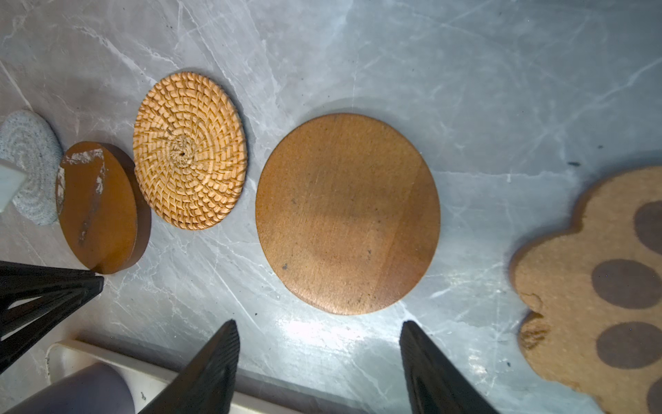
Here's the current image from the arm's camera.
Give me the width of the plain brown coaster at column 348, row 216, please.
About 10.9 centimetres across.
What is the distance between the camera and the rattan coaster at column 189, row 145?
Looks like 17.0 centimetres.
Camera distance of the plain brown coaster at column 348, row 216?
Around 13.4 centimetres.
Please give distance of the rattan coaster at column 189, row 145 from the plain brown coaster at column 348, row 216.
Around 12.7 centimetres.
